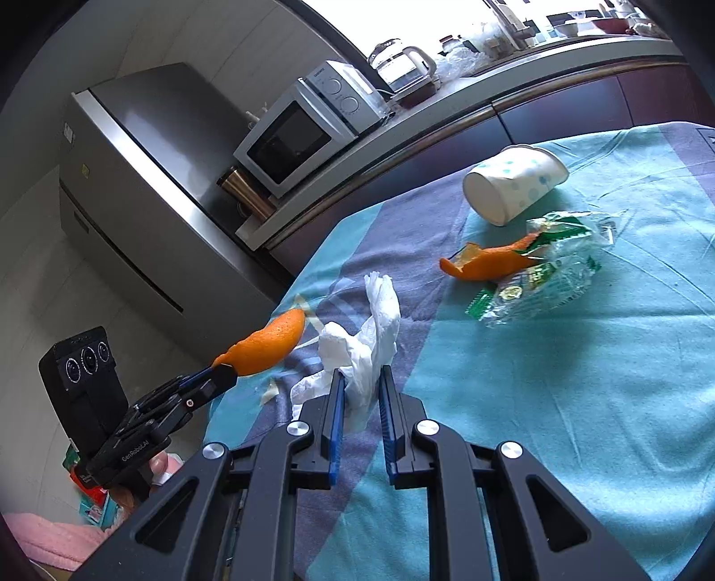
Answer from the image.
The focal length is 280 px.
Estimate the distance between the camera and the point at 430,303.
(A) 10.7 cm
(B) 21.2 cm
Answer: (B)
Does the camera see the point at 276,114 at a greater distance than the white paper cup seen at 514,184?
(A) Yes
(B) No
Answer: (A)
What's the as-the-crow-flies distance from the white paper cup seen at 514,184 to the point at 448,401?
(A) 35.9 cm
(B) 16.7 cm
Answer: (B)
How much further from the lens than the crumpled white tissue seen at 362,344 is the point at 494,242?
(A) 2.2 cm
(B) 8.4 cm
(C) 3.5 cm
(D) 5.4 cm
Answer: (B)
